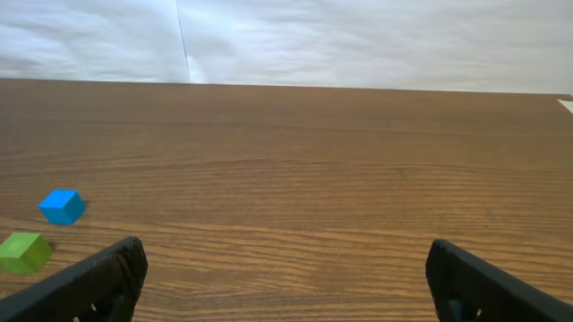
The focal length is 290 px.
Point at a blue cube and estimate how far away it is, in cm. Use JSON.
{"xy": [63, 206], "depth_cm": 30.1}
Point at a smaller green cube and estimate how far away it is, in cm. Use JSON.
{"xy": [24, 249], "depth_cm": 25.8}
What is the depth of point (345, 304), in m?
0.249
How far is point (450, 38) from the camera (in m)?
0.548
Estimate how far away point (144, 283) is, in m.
0.261
